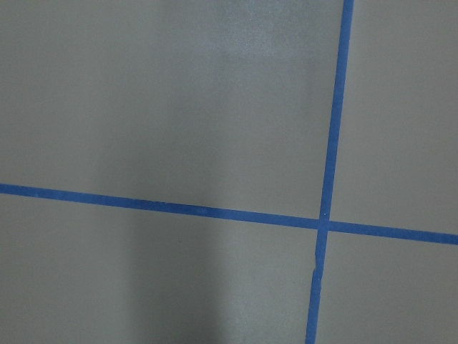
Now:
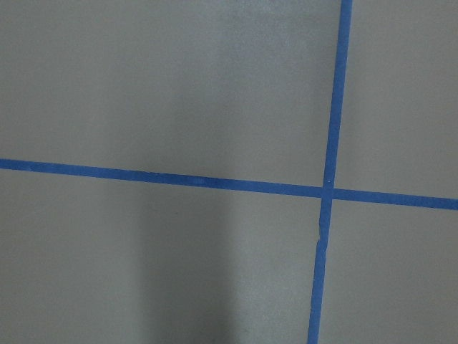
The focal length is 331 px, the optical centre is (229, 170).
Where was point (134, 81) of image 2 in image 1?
[142, 114]
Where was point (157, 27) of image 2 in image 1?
[165, 64]
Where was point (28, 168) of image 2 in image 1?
[36, 194]
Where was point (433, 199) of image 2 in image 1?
[420, 232]
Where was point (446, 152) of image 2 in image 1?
[433, 189]
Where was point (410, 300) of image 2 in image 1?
[398, 327]
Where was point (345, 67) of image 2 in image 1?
[341, 107]
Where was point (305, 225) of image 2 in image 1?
[302, 254]
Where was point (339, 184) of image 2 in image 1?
[335, 217]
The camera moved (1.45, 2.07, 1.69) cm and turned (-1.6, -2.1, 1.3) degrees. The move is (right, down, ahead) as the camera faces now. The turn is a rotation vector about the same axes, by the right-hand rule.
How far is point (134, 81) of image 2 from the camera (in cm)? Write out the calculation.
Match in image 1: (142, 114)
Lens distortion: small
Without the rotation = (142, 114) rotated by (1.6, 2.1, -1.3) degrees = (153, 107)
Disparity in y = 107 - 81 = 26 px
Pixels from centre = 107 - 170 = -63 px
Depth = (focal length * move down - pixels from centre * move ahead) / disparity = (331 * 2.07 - (-63) * 1.69) / 26 = (685.17 - (-106.47)) / 26 = 791.64 / 26 = 30.4 cm
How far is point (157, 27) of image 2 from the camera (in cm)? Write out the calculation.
Match in image 1: (165, 64)
Lens distortion: small
Without the rotation = (165, 64) rotated by (1.6, 2.1, -1.3) degrees = (174, 56)
Disparity in y = 56 - 27 = 29 px
Pixels from centre = 56 - 170 = -114 px
Depth = (focal length * move down - pixels from centre * move ahead) / disparity = (331 * 2.07 - (-114) * 1.69) / 29 = (685.17 - (-192.66)) / 29 = 877.83 / 29 = 30.3 cm
